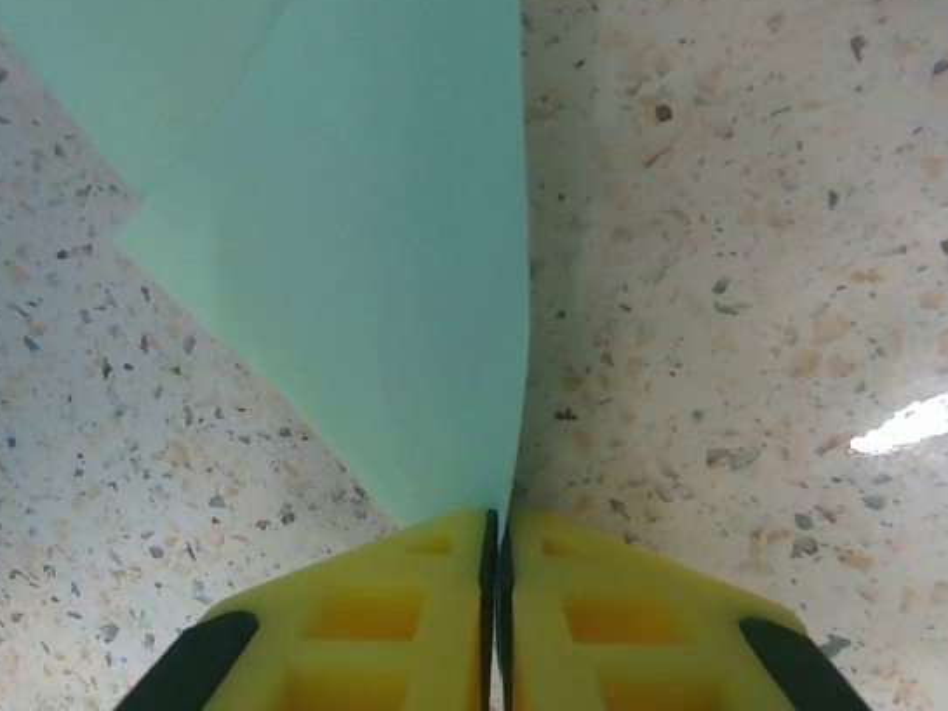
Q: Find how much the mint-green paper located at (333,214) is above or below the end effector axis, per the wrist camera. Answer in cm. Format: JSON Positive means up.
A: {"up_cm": 4.0}
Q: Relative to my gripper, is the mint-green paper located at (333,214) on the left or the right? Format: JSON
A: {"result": "left"}
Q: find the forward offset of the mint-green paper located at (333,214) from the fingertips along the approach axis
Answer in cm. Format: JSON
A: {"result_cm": 2.1}
